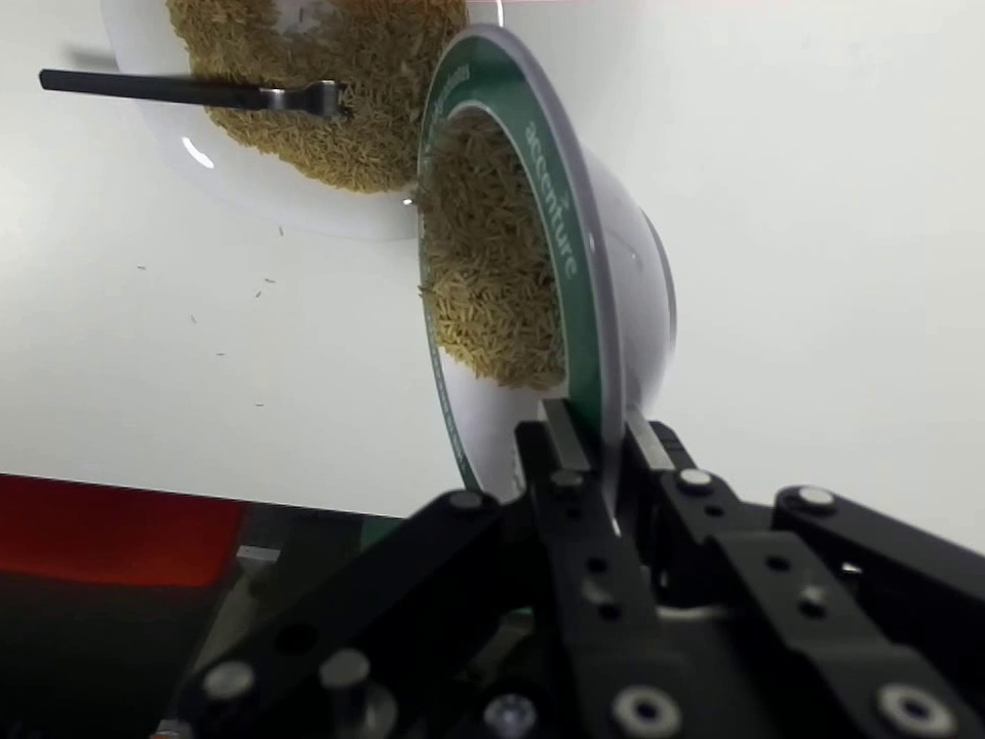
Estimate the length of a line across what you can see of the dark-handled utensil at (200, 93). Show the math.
Physical span ≈ 15.7 cm
Edges: (43, 87), (339, 99)
Apparent span = √((339 − 43)² + (99 − 87)²) = 296 px
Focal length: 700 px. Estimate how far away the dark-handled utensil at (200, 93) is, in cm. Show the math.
Depth = focal length × physical span / apparent span = 700 × 15.7 / 296 = 37.1 cm
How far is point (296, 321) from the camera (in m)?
0.547
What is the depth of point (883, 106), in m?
0.352
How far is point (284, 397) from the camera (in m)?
0.620
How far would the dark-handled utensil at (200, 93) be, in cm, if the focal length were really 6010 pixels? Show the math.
Depth = focal length × physical span / apparent span = 6010 × 15.7 / 296 = 318.8 cm
